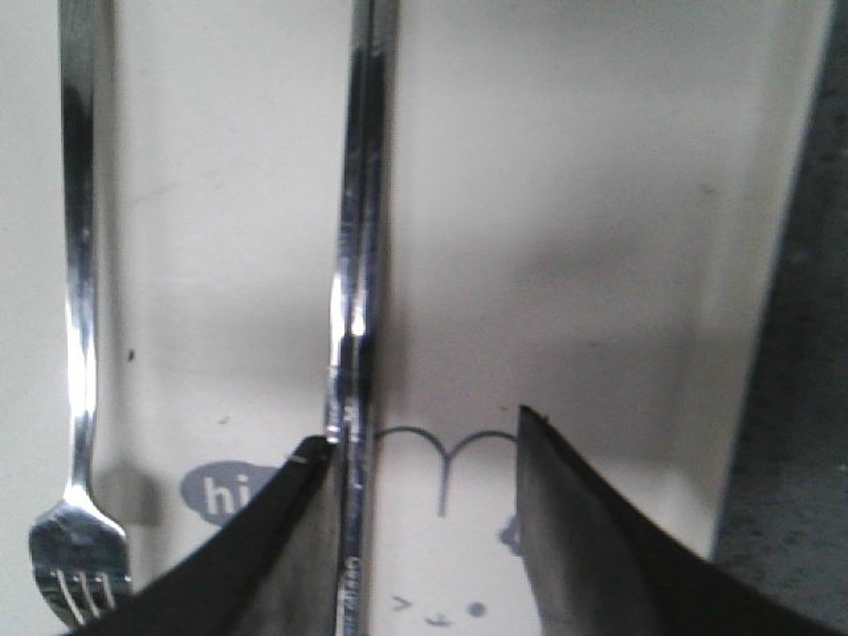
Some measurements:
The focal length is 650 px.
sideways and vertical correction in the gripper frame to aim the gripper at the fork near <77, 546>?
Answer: 8.2 cm left; 3.5 cm down
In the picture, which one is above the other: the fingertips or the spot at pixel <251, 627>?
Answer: the fingertips
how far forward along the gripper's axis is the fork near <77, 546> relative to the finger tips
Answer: 2.4 cm
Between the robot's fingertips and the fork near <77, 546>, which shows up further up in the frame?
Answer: the robot's fingertips
